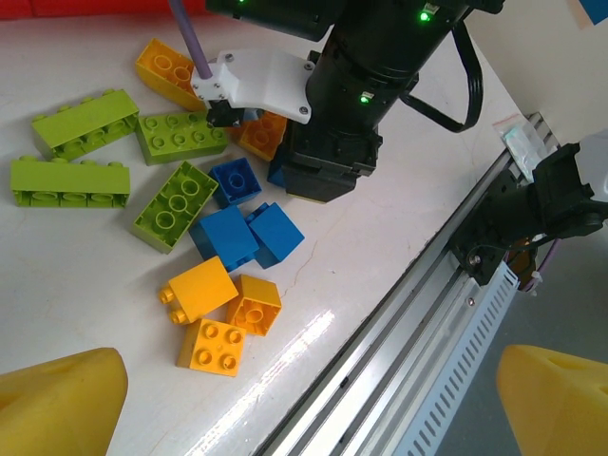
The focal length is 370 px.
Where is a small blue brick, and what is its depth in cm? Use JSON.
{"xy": [222, 235], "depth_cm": 26.8}
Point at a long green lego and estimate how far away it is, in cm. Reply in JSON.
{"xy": [167, 218], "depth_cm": 26.6}
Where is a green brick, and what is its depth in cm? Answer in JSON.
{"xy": [55, 182], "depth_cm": 22.4}
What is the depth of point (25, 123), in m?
0.251
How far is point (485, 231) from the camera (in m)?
0.466
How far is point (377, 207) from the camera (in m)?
0.398
